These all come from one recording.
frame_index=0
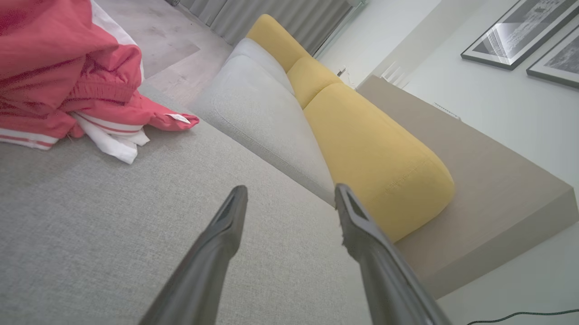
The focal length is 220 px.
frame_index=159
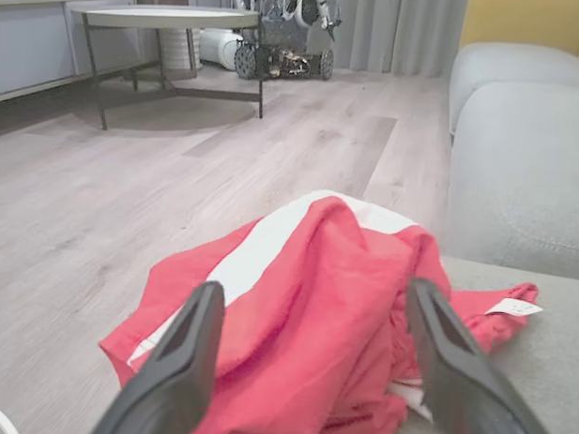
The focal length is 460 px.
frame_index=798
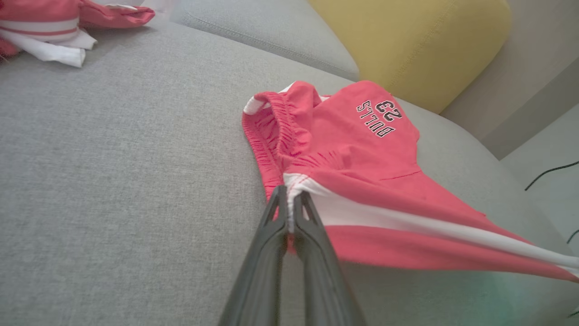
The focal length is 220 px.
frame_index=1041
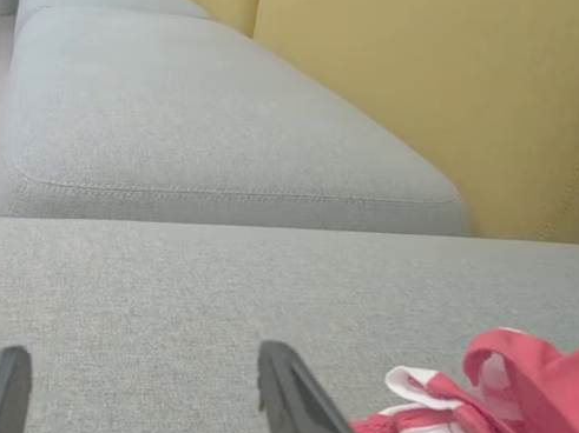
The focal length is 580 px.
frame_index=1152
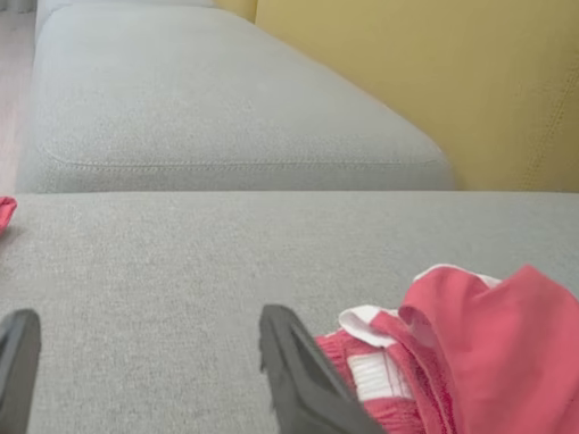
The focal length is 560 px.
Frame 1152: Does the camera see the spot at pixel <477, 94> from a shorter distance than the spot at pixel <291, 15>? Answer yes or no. yes
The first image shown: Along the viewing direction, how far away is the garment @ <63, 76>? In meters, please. 0.17
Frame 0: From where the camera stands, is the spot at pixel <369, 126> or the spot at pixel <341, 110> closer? spot at pixel <369, 126>
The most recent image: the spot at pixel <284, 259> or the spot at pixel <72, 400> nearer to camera spot at pixel <72, 400>
